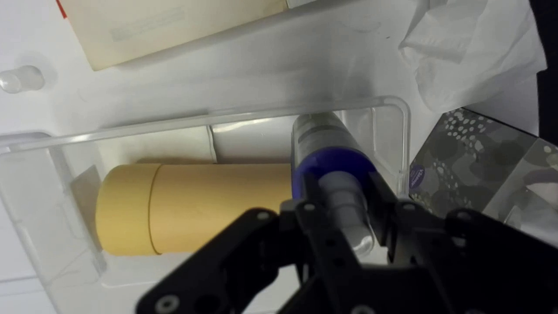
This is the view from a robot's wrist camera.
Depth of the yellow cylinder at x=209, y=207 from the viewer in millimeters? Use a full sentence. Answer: The distance from the camera to the yellow cylinder at x=209, y=207 is 298 millimeters.
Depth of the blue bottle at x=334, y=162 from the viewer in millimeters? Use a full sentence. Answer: The distance from the camera to the blue bottle at x=334, y=162 is 168 millimeters.
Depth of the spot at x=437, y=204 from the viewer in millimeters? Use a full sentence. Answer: The distance from the camera to the spot at x=437, y=204 is 323 millimeters.
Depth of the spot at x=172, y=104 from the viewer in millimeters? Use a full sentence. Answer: The distance from the camera to the spot at x=172, y=104 is 349 millimeters.
